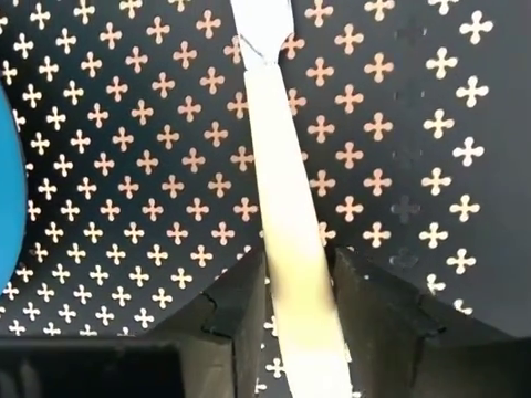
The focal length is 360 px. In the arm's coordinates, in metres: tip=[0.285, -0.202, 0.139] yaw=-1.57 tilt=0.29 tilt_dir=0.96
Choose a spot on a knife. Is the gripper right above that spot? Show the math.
Knife: pixel (278, 166)
Where the gripper would land: (296, 261)
Offset right in the picture: about -0.007 m
Offset up in the picture: about 0.029 m
Picture right, in the arm's axes = (cos(yaw), sin(yaw)) = (cos(-1.57), sin(-1.57)) = (0.001, -1.000)
Picture up, in the arm's axes = (-sin(yaw), cos(yaw)) = (1.000, 0.001)
Move = offset right * picture right + offset up * picture up = -0.007 * (0.001, -1.000) + 0.029 * (1.000, 0.001) = (0.029, 0.007) m
Target = tip + move = (0.285, -0.202) + (0.029, 0.007) = (0.314, -0.195) m
Distance to move = sqrt(0.029^2 + 0.007^2) = 0.030 m
Lined up (within 0.02 m)? 0.030 >= 0.02, so no
